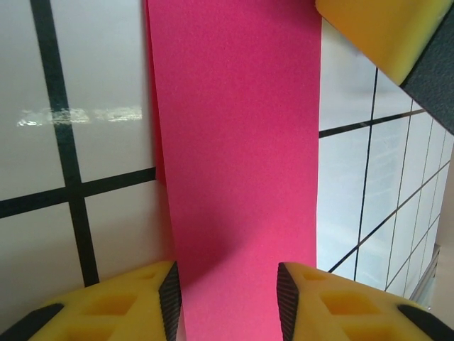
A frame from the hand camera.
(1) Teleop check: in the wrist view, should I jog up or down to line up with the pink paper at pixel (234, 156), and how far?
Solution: Up by 3.0 centimeters.
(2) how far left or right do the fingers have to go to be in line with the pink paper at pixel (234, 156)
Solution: Right by 0.2 centimeters.
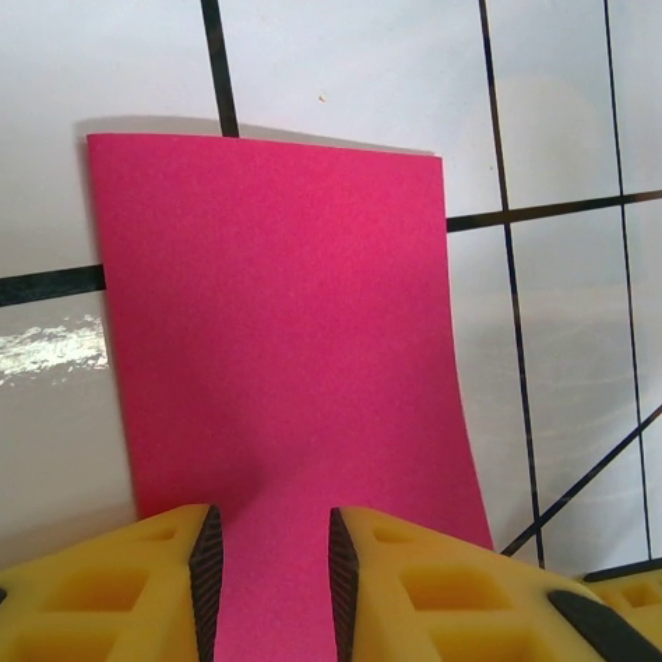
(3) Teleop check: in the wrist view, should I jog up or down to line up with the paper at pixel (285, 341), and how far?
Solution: Up by 2.1 centimeters.
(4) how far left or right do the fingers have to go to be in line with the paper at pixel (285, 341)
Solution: Right by 0.2 centimeters.
